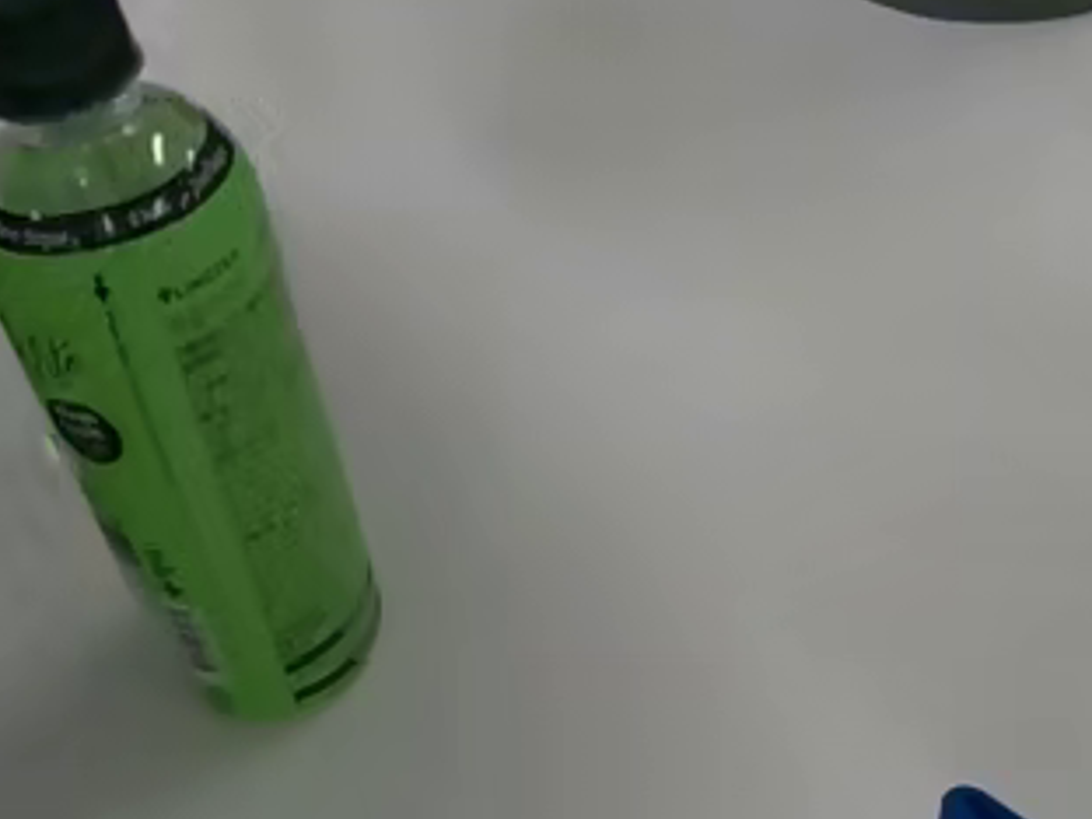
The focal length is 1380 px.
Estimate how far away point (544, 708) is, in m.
0.368
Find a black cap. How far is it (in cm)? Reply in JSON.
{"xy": [47, 26], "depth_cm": 25.1}
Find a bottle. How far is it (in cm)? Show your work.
Position in the image: (134, 267)
Edges: (36, 388), (282, 269)
Apparent size = sqrt((282 - 36)**2 + (388 - 269)**2) = 273 px
Actual size ~ 5.8 cm
Depth = focal length * actual size / apparent size = 1380 * 5.8 / 273 = 29.3 cm
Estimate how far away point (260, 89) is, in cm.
62.1
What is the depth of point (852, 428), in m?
0.425
